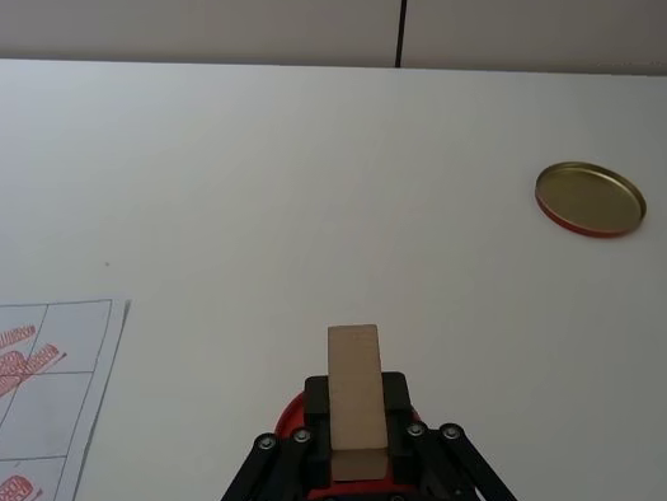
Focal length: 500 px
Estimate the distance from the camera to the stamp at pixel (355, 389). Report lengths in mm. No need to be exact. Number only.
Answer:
163
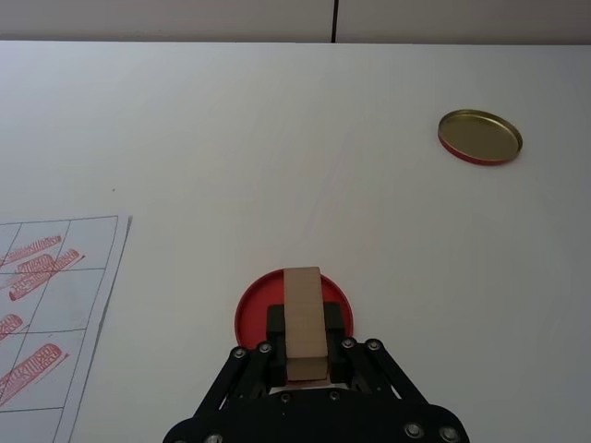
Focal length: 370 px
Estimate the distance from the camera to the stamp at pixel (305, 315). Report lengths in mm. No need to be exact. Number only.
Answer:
165
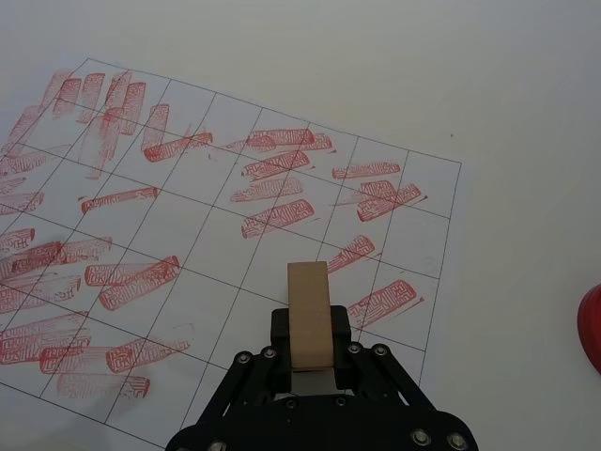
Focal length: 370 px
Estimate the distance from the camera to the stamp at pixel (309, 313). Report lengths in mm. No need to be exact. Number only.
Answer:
165
